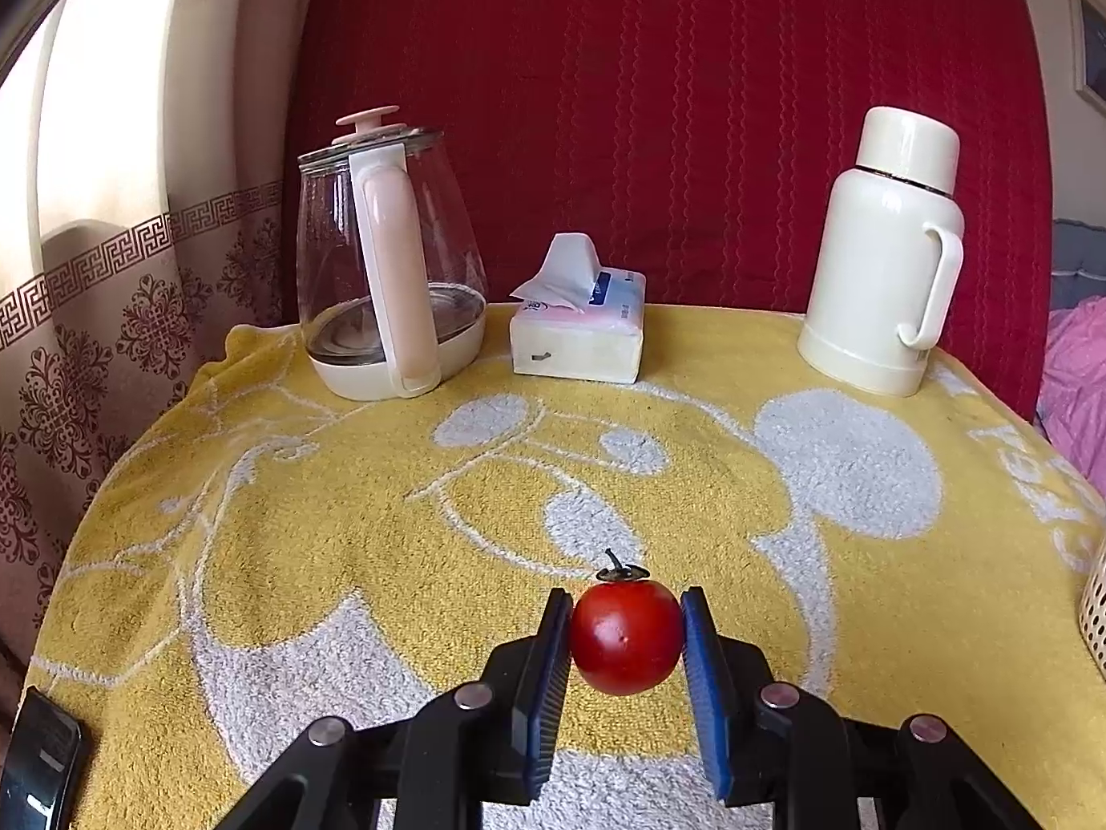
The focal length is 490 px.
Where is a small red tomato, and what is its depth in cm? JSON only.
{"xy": [628, 621], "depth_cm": 10.7}
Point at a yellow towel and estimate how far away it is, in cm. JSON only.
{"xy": [290, 553], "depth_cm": 20.0}
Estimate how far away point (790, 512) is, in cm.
25.2
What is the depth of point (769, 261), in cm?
81.5
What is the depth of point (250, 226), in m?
0.590
